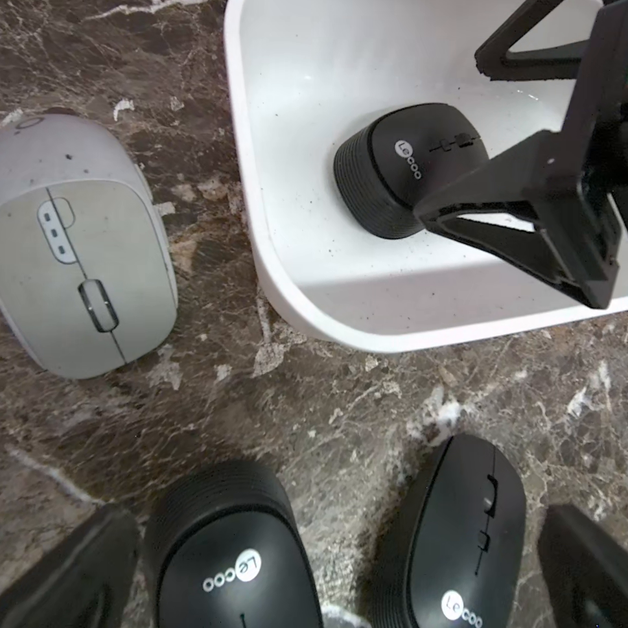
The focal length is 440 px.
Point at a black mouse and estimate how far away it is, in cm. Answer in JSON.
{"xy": [450, 557], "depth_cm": 18.3}
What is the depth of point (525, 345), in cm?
25.5
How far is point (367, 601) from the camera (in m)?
0.195
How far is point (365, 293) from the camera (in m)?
0.225
